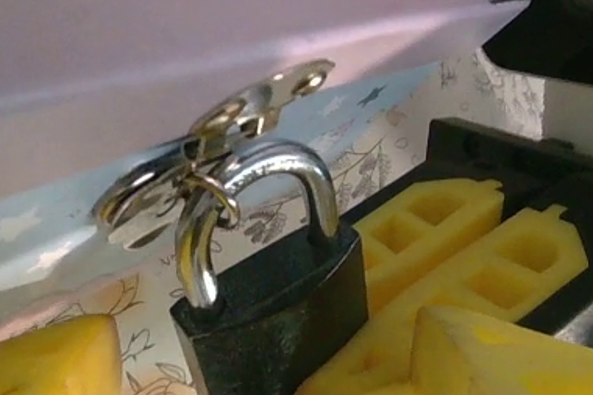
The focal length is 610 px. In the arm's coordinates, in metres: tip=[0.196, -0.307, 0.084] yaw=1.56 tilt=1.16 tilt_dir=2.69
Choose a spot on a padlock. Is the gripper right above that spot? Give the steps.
Padlock: at (272, 336)
Spot straight below the gripper: (268, 340)
Offset right in the image ≈ -0.001 m
Offset up in the image ≈ 0.000 m
Image right, in the arm's axes = (cos(yaw), sin(yaw)) = (cos(1.56), sin(1.56)) = (0.011, 1.000)
Image up, in the arm's axes = (-sin(yaw), cos(yaw)) = (-1.000, 0.011)
Move = offset right × image right + offset up × image up = -0.001 × (0.011, 1.000) + 0.000 × (-1.000, 0.011) = (0.000, -0.001) m
Target = tip + move = (0.196, -0.307) + (0.000, -0.001) = (0.196, -0.308) m
Distance to move = √(0.000² + (-0.001)²) = 0.001 m
Lined up (within 0.02 m)? 0.001 < 0.02, so yes
